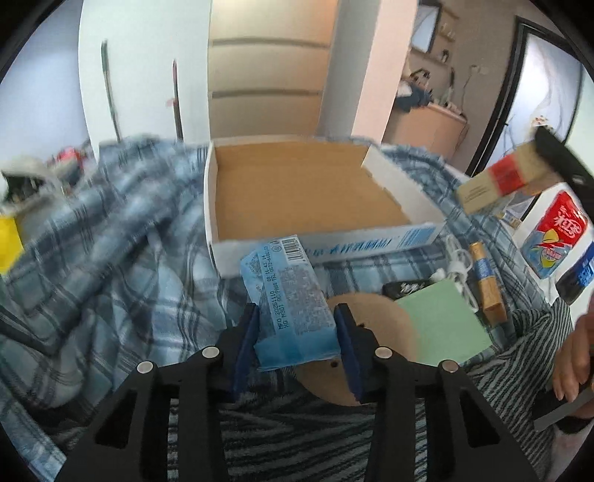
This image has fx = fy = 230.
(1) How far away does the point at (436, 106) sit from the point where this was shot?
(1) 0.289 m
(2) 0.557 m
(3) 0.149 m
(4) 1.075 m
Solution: (4) 1.075 m
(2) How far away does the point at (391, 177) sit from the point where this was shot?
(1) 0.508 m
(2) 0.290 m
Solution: (2) 0.290 m
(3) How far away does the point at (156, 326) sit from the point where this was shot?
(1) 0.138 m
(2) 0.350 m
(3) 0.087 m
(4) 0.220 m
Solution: (1) 0.138 m
